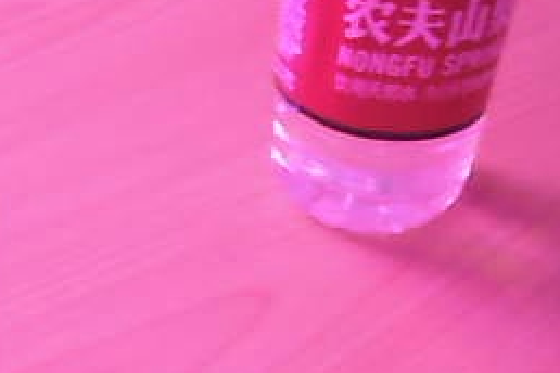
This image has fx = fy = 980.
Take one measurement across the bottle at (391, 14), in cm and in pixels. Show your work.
Actual span: about 6.3 cm
Opposite edges: (283, 2), (507, 27)
Span in pixels = sqrt((507 - 283)^2 + (27 - 2)^2) = 225 px
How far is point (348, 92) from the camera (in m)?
0.28
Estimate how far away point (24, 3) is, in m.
0.43
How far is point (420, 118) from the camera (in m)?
0.29
